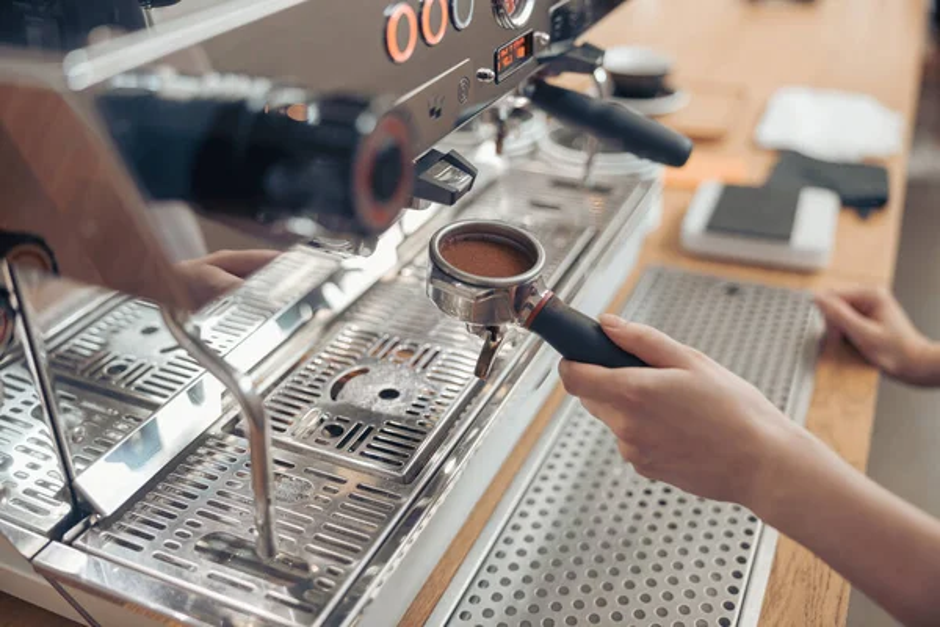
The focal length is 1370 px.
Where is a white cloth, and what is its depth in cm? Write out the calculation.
Pixel: (831, 124)
Opposite edges: (763, 118), (903, 132)
Size in pixels = √((903 - 763)² + (132 - 118)²) = 141 px
True size ≈ 19.0 cm
Distance = focal length × true size / size in pixels = 1370 × 19.0 / 141 = 184.6 cm
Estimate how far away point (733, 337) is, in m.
1.379
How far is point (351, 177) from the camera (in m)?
0.764
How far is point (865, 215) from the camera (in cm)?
163.8
